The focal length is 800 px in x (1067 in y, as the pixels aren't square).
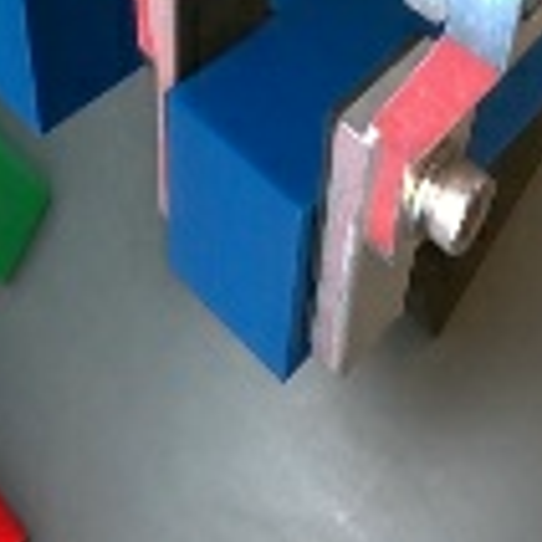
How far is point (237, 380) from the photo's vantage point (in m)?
0.253

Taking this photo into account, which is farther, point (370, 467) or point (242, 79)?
point (370, 467)

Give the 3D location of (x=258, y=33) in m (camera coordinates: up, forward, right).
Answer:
(0.031, 0.149, -0.002)

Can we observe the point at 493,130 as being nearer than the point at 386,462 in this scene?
Yes

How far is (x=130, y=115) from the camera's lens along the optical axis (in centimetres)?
27.8

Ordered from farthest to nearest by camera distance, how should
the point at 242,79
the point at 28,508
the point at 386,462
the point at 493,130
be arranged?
the point at 28,508
the point at 386,462
the point at 493,130
the point at 242,79

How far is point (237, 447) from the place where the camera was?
0.817 feet

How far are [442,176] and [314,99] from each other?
0.033 meters

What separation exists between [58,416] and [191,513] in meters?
0.054

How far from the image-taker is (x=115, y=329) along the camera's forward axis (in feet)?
0.876

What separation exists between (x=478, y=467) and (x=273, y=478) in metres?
0.061

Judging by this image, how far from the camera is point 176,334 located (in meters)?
0.261

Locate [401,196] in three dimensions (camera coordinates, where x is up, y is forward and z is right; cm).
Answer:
(0.7, 11.3, 1.8)

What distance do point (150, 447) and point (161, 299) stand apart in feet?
0.121

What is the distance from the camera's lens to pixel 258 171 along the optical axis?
12.9 cm

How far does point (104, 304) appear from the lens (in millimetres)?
269

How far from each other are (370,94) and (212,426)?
150 millimetres

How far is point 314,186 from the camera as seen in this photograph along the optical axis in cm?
12.8

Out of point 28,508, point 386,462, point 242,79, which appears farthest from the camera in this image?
point 28,508

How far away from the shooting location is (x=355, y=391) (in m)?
0.242

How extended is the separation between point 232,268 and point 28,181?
0.487 feet

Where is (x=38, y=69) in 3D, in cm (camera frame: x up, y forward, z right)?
(3.1, 16.9, -4.9)
